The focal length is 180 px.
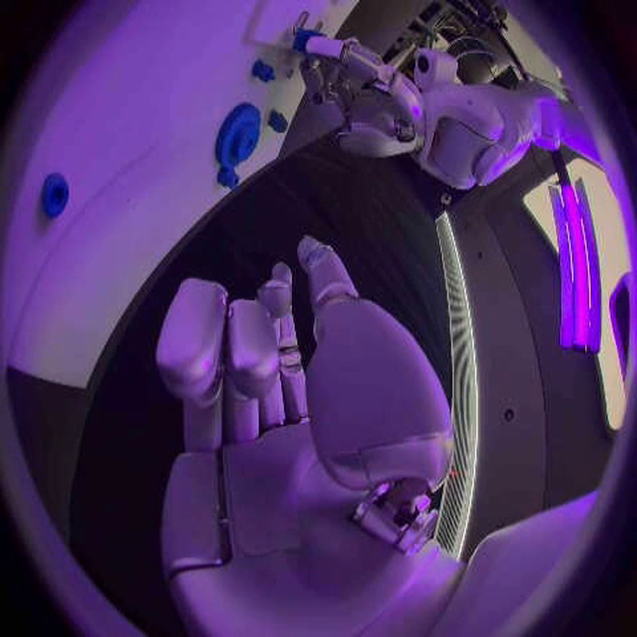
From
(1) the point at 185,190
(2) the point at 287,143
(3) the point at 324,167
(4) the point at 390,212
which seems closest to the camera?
(1) the point at 185,190

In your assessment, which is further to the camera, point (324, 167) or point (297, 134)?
point (324, 167)

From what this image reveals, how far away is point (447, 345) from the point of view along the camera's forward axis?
1.327 m

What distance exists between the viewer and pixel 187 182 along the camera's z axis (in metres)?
0.129

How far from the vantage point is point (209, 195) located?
178 millimetres

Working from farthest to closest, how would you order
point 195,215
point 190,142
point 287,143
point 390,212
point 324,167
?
point 390,212 > point 324,167 > point 287,143 > point 195,215 > point 190,142

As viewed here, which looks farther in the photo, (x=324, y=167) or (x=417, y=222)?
(x=417, y=222)

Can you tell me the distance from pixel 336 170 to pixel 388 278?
72.9 cm

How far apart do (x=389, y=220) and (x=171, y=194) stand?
4.975 feet

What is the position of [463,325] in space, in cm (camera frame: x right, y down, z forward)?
(137.0, 5.6, 129.1)

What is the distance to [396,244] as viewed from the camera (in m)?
1.261

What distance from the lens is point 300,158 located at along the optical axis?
97.2 centimetres

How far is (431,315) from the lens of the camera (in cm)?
129.0

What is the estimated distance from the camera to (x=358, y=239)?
1.030 meters

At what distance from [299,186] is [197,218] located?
2.814ft

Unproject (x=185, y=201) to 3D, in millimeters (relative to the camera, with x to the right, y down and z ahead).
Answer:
(-133, -97, 142)

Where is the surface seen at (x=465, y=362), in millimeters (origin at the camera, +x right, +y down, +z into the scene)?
(1263, 300, 1157)

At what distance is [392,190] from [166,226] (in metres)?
1.971

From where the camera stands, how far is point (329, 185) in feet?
3.392

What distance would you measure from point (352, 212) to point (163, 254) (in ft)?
3.673

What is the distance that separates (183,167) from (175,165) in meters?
0.012

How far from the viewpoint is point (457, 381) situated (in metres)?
1.141

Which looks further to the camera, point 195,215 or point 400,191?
point 400,191
